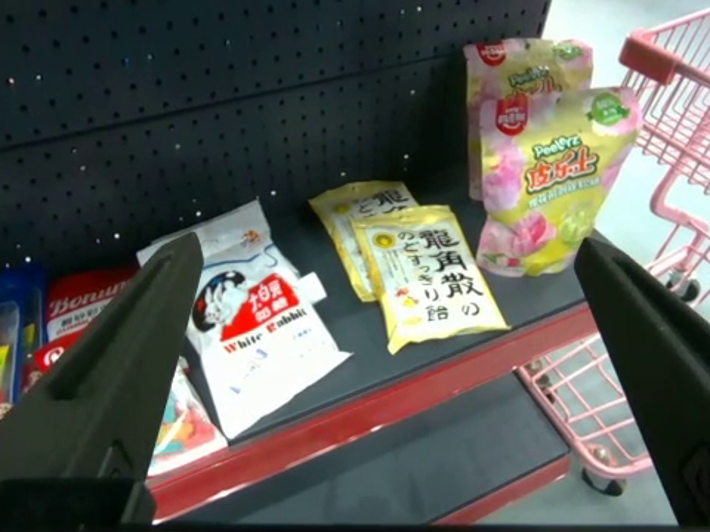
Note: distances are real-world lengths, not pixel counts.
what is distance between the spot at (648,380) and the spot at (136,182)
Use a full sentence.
The 3D distance between the spot at (648,380) and the spot at (136,182) comes to 54.2 cm.
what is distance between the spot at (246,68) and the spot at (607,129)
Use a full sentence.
The 3D distance between the spot at (246,68) and the spot at (607,129) comes to 37.2 cm.
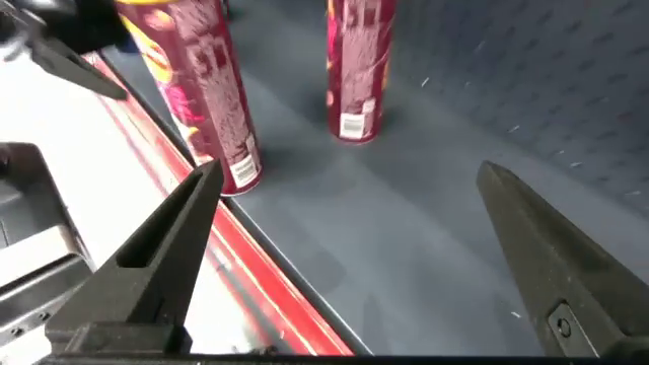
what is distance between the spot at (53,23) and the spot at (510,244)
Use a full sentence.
The 3D distance between the spot at (53,23) and the spot at (510,244) comes to 39.1 cm.
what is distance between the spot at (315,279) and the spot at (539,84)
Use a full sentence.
The 3D distance between the spot at (315,279) and the spot at (539,84) comes to 28.5 cm.
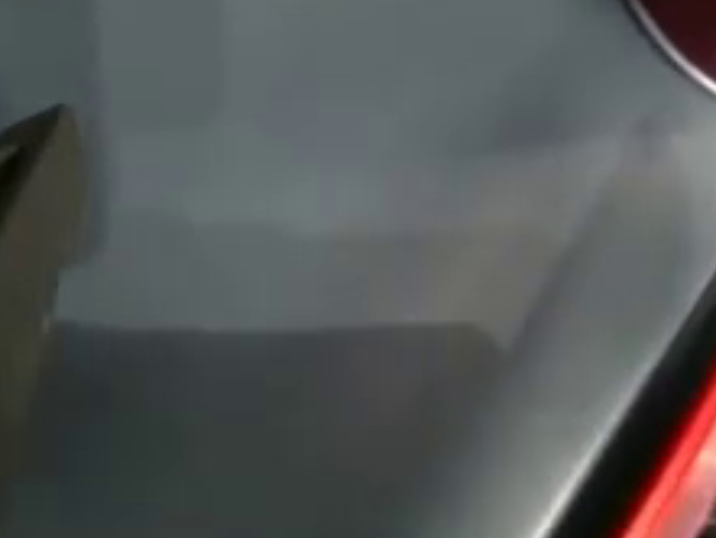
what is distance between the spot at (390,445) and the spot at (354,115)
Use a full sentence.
The 3D distance between the spot at (390,445) and the spot at (354,115) comes to 4.8 cm.
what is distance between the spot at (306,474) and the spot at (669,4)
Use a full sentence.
The 3D distance between the spot at (306,474) and the spot at (669,4) comes to 8.9 cm.
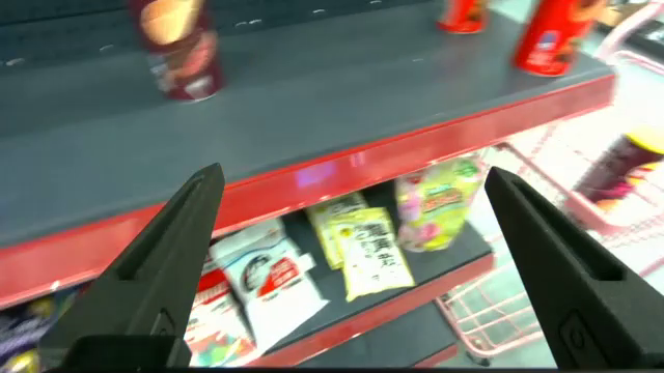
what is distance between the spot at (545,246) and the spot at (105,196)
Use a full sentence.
The 3D distance between the spot at (545,246) and the spot at (105,196) comes to 29.4 cm.
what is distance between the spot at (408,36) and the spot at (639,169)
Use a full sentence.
The 3D distance between the spot at (408,36) and the spot at (639,169) comes to 40.6 cm.
